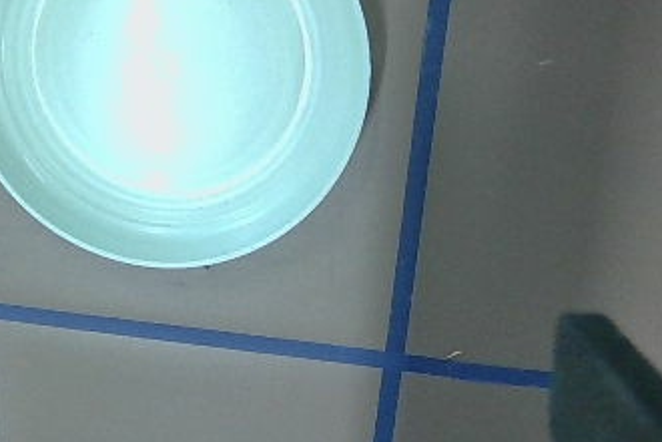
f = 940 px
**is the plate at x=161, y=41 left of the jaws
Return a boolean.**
True

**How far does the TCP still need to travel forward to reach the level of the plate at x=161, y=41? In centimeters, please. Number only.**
30.1

